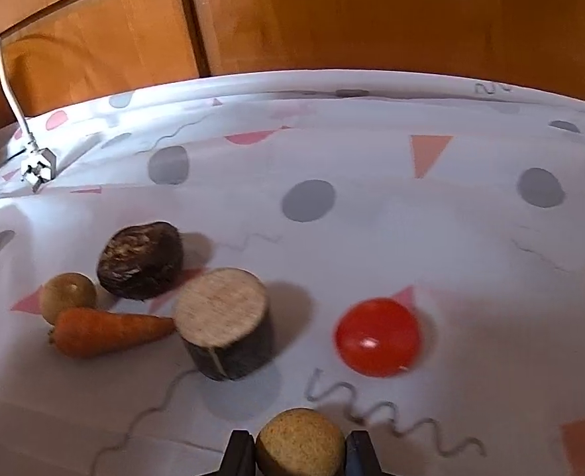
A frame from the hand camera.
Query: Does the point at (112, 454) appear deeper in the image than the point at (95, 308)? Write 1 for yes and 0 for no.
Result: 0
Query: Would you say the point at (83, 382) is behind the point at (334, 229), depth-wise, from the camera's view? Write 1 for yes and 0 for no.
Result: 0
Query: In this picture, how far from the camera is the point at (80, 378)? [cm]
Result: Depth: 14.7cm.
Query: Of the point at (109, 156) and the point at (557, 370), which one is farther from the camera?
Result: The point at (109, 156) is deeper.
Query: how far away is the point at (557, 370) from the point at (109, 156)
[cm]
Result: ~34.3cm
